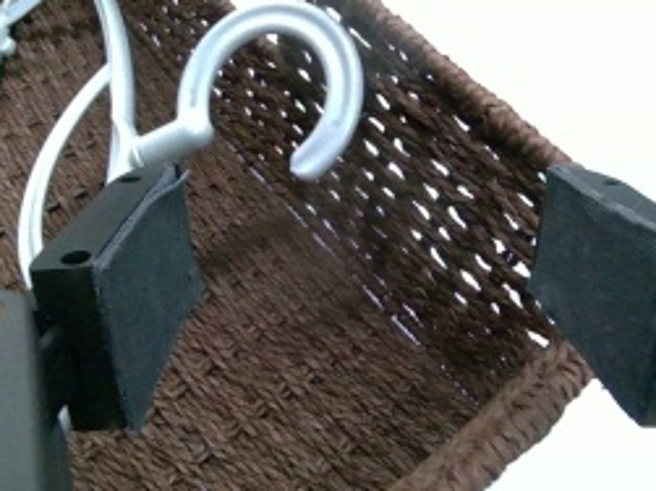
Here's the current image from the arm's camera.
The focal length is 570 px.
### How far does the point at (395,299) sit from the basket floor at (301,400), in inches? Tell me briefly.
Around 2.2 in, point to point.

### In the actual world, the point at (265,346) is how far from the point at (547,103), in inches? Answer in a sentence.
The distance is about 8.6 in.

### Find the distance between the point at (24,484) and the point at (312,460). Measure in inches. Tell me briefly.
Around 6.5 in, point to point.

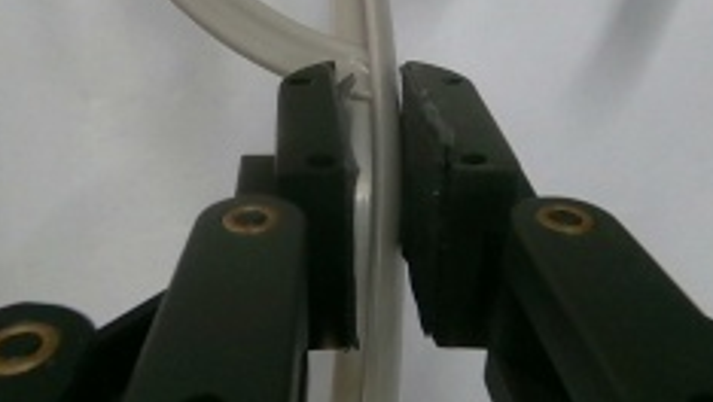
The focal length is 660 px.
### How far does the point at (379,318) sit from the point at (644,220), in inches? Tell me briefly.
Around 3.2 in, point to point.

### In the actual world, the point at (205,178) is how far from the point at (95,257), in inches? Answer in a sentence.
The distance is about 1.0 in.

### Find the distance between the point at (467,379) and the point at (31,208). Measure in inches. Tell me briefly.
Around 3.6 in, point to point.

